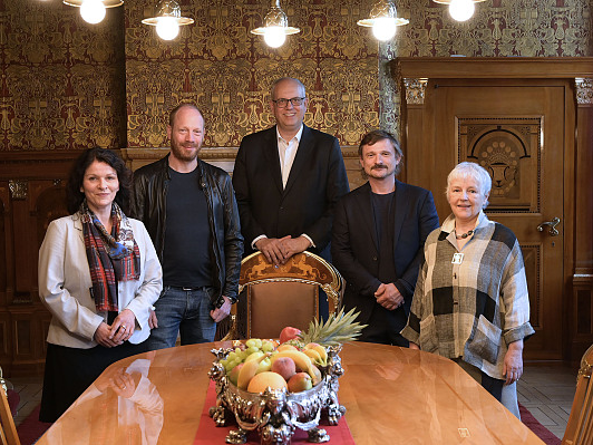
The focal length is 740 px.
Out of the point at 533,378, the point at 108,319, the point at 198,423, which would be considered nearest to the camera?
the point at 198,423

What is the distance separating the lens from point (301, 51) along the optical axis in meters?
5.63

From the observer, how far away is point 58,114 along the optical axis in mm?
5815

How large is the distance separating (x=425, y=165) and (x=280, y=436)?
4.38 metres

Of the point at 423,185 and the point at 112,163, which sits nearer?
the point at 112,163

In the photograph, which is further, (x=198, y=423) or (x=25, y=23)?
(x=25, y=23)

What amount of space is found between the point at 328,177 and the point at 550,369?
2.91 m

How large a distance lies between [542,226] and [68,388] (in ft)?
13.9

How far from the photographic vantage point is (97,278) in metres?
3.09

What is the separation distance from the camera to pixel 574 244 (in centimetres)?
605

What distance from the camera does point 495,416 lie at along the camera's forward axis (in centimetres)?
200

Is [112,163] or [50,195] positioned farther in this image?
[50,195]

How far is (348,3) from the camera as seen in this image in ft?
18.5

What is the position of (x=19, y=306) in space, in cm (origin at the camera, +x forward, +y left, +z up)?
(585, 219, -66)

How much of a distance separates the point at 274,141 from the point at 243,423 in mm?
2635

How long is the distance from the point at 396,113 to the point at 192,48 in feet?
5.48

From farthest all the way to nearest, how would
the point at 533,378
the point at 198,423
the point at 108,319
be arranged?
the point at 533,378 → the point at 108,319 → the point at 198,423

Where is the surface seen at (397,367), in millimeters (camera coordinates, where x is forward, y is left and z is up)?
(2585, -349, -502)

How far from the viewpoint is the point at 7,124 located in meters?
5.81

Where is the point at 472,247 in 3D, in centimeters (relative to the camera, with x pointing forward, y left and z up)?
(311, -73, -10)

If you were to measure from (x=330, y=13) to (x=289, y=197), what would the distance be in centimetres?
207

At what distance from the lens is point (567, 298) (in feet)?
19.9

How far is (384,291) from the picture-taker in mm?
3580
